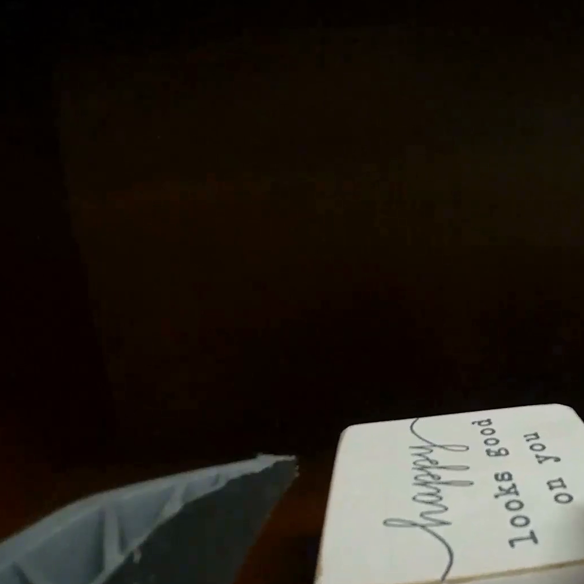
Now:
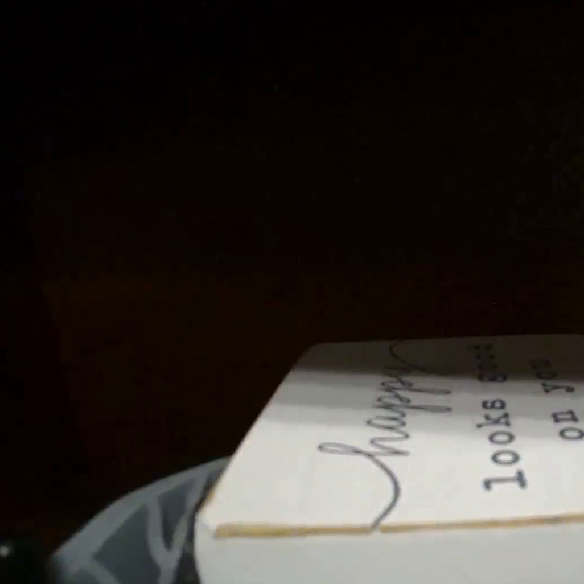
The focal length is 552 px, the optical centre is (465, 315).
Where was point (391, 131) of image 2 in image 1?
[502, 35]
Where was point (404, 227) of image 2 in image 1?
[511, 128]
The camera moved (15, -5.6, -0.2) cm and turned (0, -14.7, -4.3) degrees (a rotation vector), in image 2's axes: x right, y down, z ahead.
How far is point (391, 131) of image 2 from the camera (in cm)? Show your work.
Same point in image 1: (502, 35)
Lens distortion: too large to triangulate
Estimated depth ≈ 29.4 cm
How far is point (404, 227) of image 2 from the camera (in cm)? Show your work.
Same point in image 1: (511, 128)
Lens distortion: small
Corrected for the turn = (511, 128) rotated by (0, 14.7, 4.3) degrees = (675, 126)
Shift in x = 675 - 404 = 271 px
Pixels from centre = 675 - 465 = 210 px
Depth = (focal length × move right - pixels from centre × move ahead) / shift = (552 × 15 - 210 × (-0.2)) / 271 = (8280 - (-42)) / 271 = 8322 / 271 = 30.7 cm
